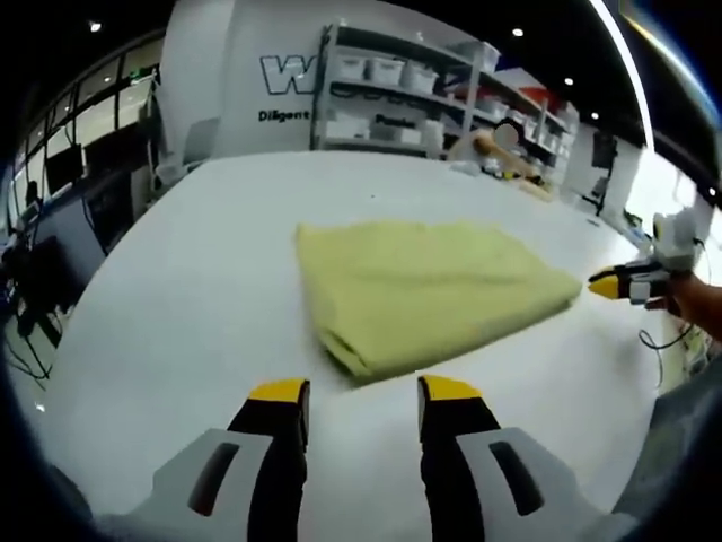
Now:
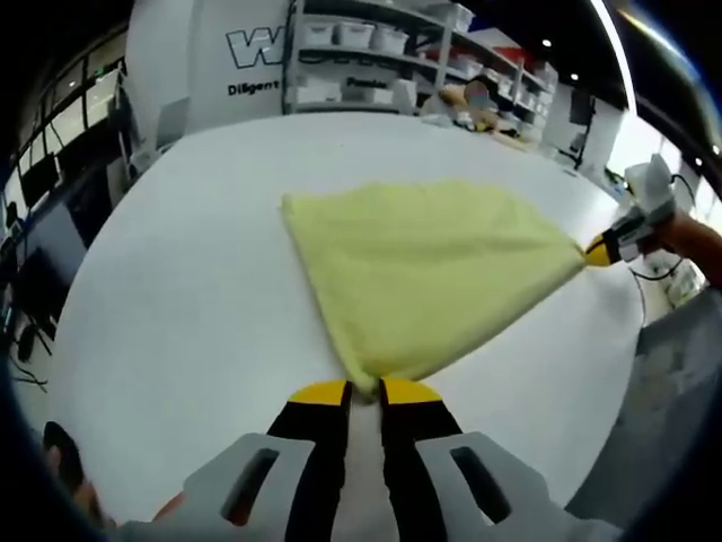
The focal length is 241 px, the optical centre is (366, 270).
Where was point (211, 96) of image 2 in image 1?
[241, 119]
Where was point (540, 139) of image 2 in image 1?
[562, 183]
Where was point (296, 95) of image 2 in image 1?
[325, 128]
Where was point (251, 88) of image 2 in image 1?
[281, 116]
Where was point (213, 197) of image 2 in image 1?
[228, 244]
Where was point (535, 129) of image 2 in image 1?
[556, 172]
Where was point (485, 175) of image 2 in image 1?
[516, 236]
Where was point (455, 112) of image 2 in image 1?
[484, 159]
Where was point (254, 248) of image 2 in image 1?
[267, 324]
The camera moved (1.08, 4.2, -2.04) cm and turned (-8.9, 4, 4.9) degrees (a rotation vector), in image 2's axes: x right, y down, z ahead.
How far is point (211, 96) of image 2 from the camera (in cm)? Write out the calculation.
Same point in image 1: (241, 119)
Lens distortion: too large to triangulate
Depth by eye ≈ 150.5 cm
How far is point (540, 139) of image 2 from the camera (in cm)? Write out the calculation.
Same point in image 1: (562, 183)
Lens distortion: too large to triangulate
Depth by eye ≈ 345.0 cm
